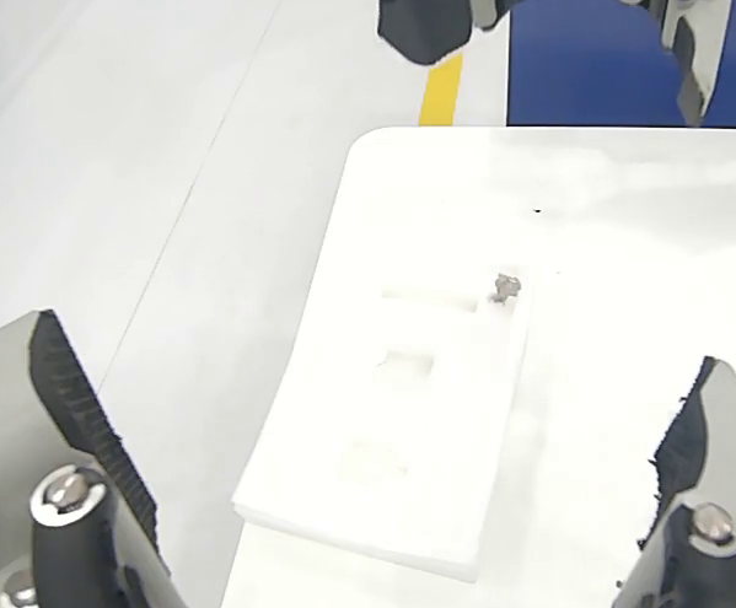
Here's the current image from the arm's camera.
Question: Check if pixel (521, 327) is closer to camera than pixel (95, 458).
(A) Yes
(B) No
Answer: B

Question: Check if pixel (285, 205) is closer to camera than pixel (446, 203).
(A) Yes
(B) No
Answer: B

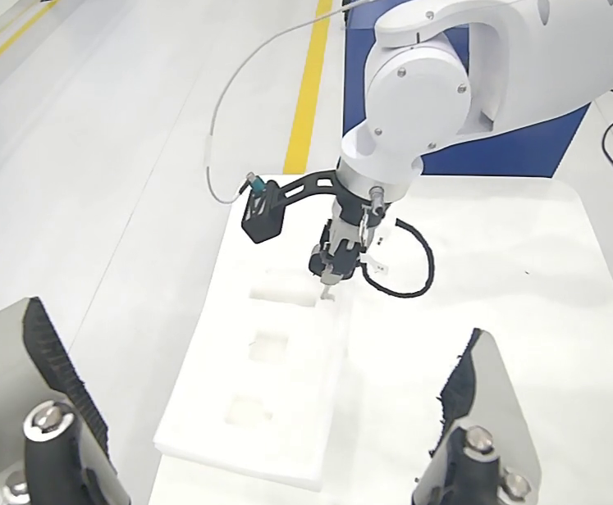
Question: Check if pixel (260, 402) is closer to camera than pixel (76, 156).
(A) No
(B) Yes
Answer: B

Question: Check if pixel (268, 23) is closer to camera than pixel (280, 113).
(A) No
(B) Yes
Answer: A

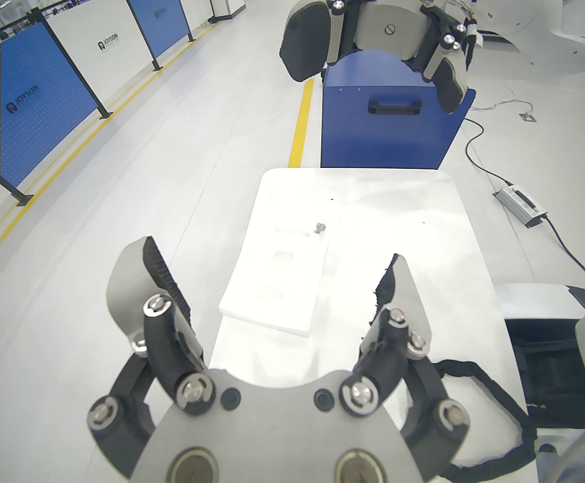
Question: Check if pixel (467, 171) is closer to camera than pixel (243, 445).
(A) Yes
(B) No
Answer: B

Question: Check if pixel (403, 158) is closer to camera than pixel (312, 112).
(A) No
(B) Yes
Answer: B

